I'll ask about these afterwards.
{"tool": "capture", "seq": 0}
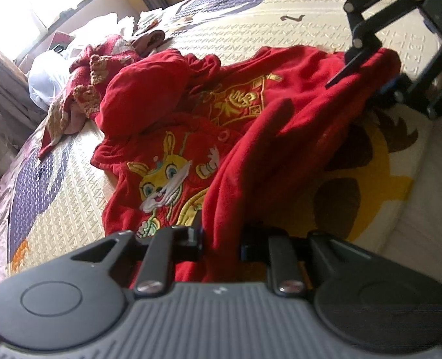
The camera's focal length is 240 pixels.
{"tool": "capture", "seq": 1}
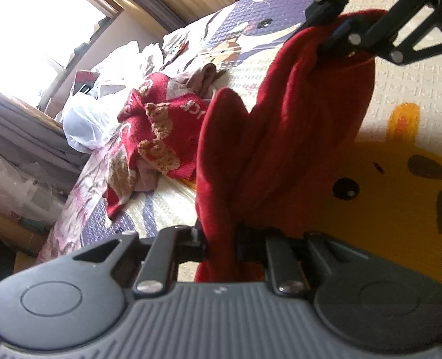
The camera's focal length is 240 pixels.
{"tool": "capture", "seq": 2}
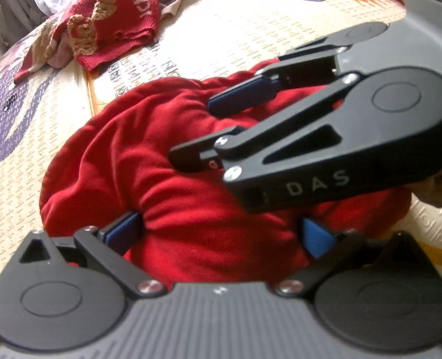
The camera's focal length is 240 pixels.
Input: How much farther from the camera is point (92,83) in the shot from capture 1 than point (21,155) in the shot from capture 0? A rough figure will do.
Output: 0.36 meters
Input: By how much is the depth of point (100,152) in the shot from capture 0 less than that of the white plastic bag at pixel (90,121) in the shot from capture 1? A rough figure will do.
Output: 0.81 meters
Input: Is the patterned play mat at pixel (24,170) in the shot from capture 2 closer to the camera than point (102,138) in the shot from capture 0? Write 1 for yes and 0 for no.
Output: 1
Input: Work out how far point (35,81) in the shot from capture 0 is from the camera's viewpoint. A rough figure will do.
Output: 0.90 meters
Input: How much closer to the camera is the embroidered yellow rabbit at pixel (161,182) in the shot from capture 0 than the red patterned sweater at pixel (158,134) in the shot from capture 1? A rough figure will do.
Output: 0.29 meters
